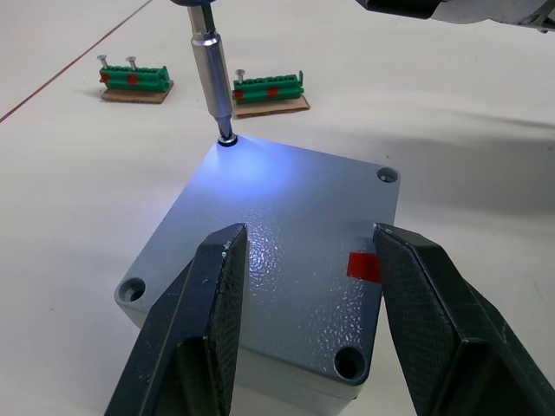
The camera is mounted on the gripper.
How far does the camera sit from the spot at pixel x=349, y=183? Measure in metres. 0.121 metres, roughly.
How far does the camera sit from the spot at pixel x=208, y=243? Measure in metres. 0.079 metres, roughly.
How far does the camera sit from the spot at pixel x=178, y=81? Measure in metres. 0.254 metres, roughly.
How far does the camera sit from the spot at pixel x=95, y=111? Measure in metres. 0.234 metres, roughly.
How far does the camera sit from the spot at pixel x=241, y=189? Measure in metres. 0.119 metres, roughly.
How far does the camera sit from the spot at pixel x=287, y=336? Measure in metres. 0.087 metres, roughly.
